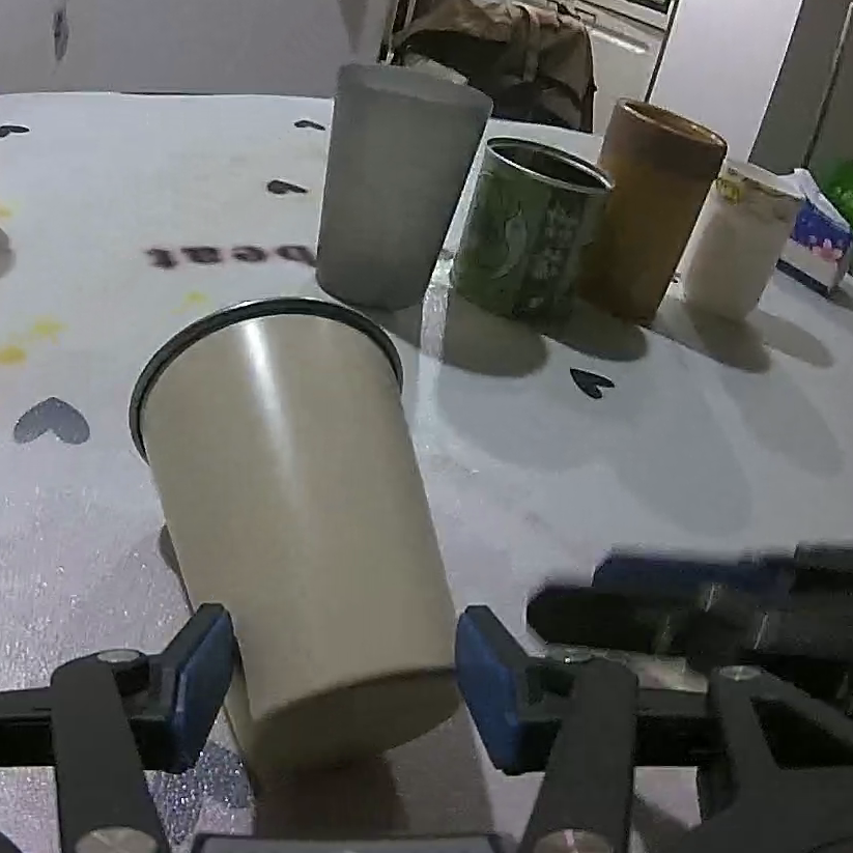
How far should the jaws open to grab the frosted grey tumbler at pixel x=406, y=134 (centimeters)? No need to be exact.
6 centimeters
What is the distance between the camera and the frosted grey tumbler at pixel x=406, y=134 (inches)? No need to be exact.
13 inches
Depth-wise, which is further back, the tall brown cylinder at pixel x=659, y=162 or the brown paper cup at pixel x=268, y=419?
the tall brown cylinder
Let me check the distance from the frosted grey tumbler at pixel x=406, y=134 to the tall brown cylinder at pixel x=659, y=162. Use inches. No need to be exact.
6 inches
